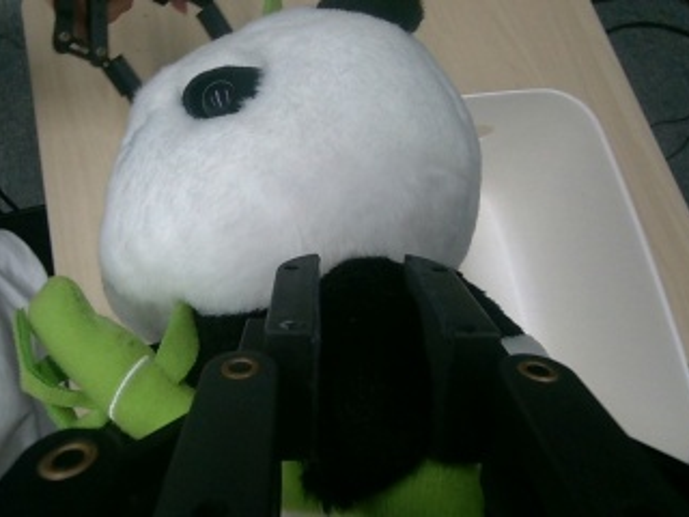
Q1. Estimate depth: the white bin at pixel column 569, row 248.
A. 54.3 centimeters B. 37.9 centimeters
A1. B. 37.9 centimeters

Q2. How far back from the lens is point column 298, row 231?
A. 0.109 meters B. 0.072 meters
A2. A. 0.109 meters

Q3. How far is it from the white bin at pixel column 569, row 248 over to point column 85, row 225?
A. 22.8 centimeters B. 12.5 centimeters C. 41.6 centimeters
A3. C. 41.6 centimeters

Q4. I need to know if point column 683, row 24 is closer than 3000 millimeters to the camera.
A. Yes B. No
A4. A. Yes

